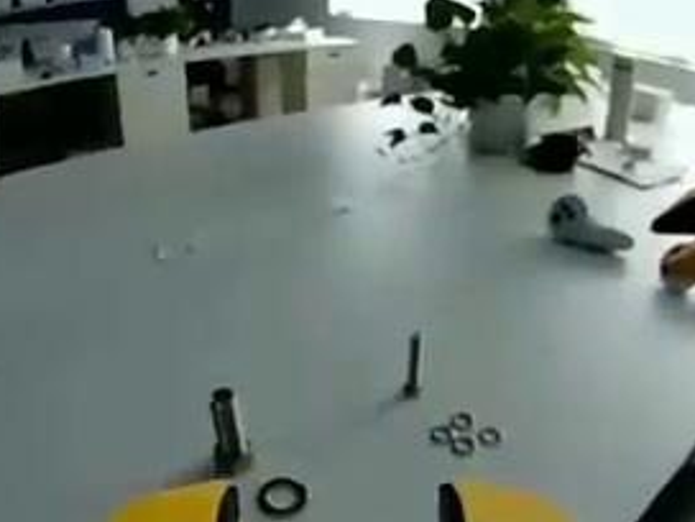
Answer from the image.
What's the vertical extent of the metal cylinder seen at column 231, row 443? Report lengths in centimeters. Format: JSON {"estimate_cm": 6.2}
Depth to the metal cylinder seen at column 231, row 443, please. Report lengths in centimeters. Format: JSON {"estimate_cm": 35.4}
